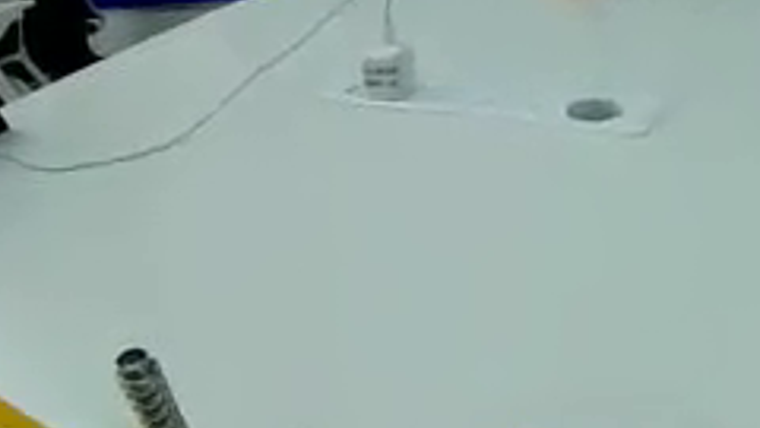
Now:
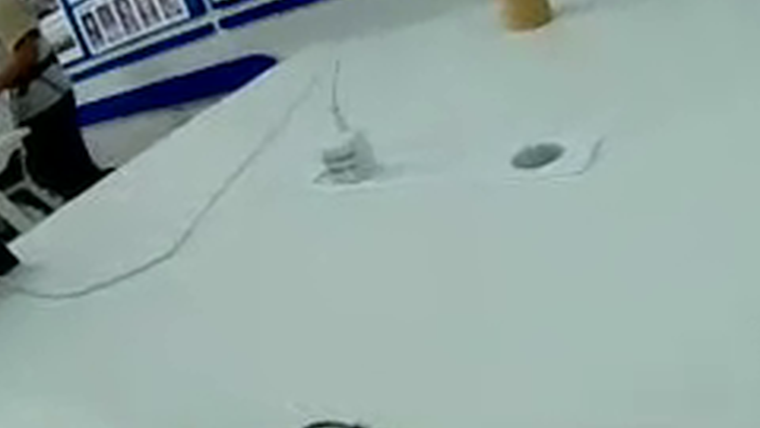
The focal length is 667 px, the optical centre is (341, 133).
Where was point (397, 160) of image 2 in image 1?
[440, 85]
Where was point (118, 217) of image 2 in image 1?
[121, 98]
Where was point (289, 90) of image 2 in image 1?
[318, 1]
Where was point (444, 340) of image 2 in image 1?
[493, 285]
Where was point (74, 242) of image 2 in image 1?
[68, 117]
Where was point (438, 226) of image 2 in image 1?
[485, 163]
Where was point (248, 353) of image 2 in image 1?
[262, 262]
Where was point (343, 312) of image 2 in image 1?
[376, 235]
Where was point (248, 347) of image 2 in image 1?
[263, 255]
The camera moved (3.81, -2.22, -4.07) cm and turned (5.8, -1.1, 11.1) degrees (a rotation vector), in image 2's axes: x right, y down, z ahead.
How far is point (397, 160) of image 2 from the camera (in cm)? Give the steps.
Same point in image 1: (440, 85)
Lens distortion: small
Corrected for the turn = (440, 85) rotated by (-5.8, 1.1, -11.1) degrees = (448, 133)
Parallax in x = 448 - 397 = 51 px
Pixels from centre = 448 - 341 = 107 px
Depth = (focal length * move right - pixels from centre * move ahead) / parallax = (667 * 3.81 - 107 * (-4.07)) / 51 = (2541.27 - (-435.49)) / 51 = 2976.76 / 51 = 58.4 cm
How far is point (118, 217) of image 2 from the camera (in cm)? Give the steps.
Same point in image 1: (121, 98)
Lens distortion: too large to triangulate
Depth ~ 75.7 cm
